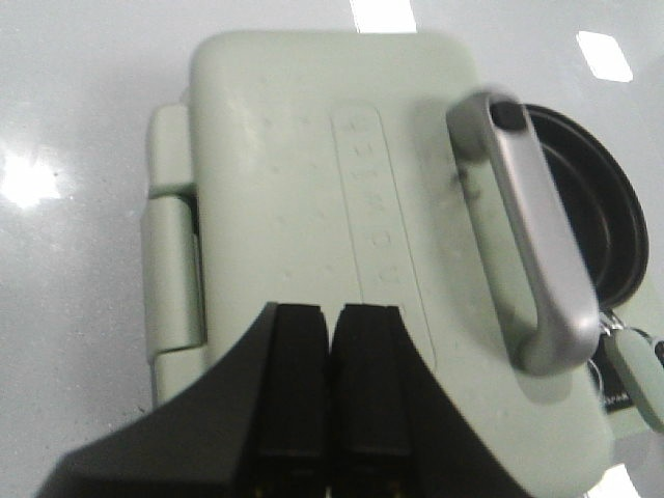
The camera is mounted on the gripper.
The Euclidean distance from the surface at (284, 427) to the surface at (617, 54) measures 74 centimeters.
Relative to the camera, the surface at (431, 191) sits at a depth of 25 centimeters.
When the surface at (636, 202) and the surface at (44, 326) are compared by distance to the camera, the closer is the surface at (44, 326).
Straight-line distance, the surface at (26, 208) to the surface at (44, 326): 7 centimeters.
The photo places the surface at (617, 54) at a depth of 66 centimeters.
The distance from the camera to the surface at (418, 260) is 24 centimeters.
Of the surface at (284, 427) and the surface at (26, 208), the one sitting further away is the surface at (26, 208).
